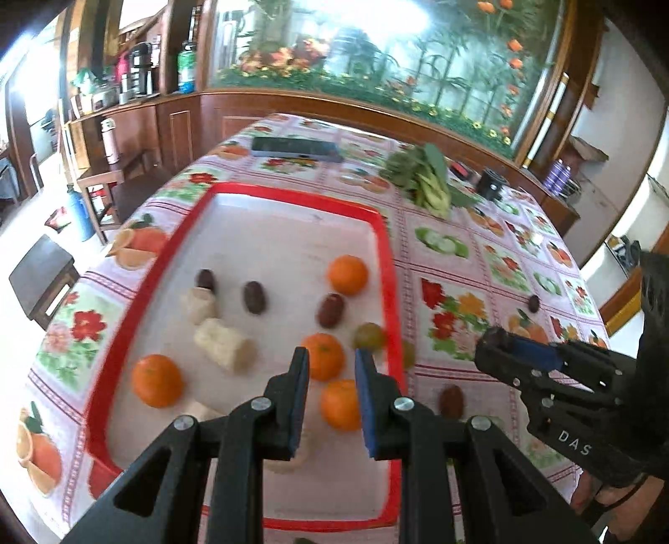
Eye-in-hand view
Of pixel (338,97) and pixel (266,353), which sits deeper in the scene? Pixel (338,97)
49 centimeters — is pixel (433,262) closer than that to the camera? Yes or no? Yes
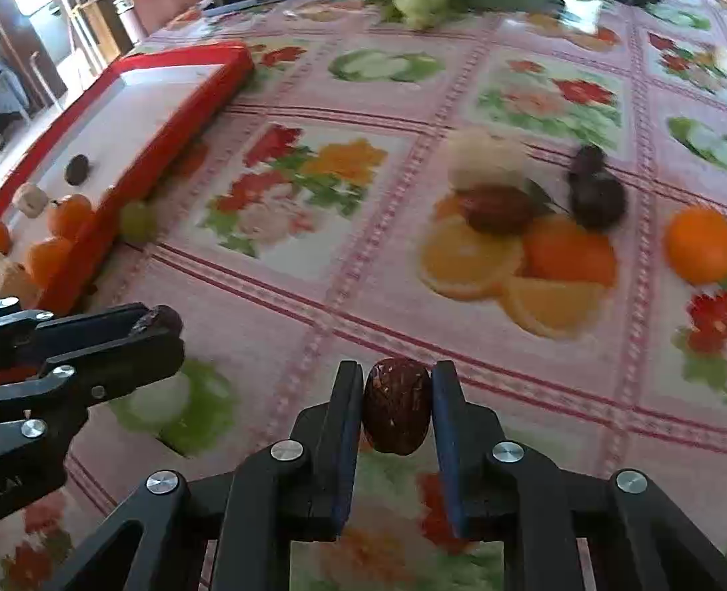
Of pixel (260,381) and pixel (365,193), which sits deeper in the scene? Pixel (365,193)
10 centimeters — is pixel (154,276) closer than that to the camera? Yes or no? No
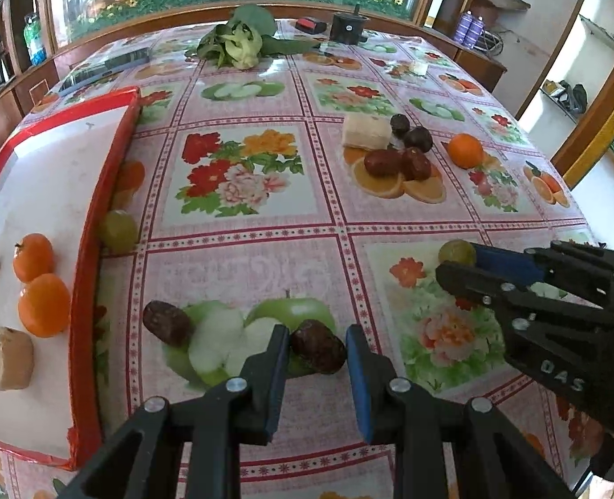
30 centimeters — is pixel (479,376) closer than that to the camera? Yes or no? Yes
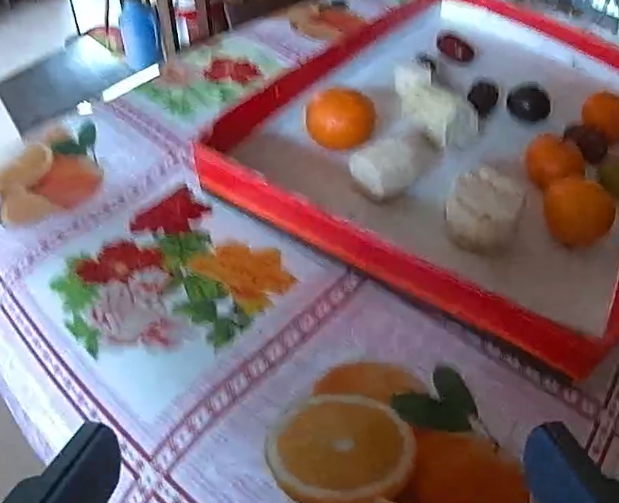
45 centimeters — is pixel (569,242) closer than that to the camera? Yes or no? Yes
